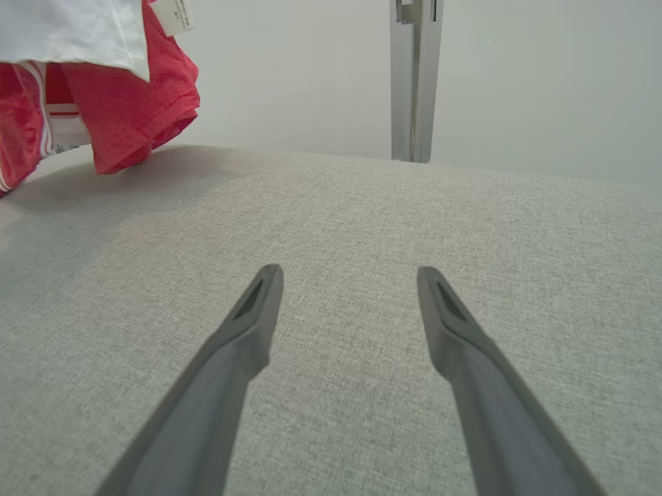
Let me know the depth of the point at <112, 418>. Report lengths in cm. 15.5
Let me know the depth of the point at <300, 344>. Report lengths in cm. 17.1
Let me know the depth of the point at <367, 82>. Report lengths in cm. 59.1
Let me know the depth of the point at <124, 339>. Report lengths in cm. 18.8
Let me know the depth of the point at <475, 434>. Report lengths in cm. 6.6
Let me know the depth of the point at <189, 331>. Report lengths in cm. 18.6
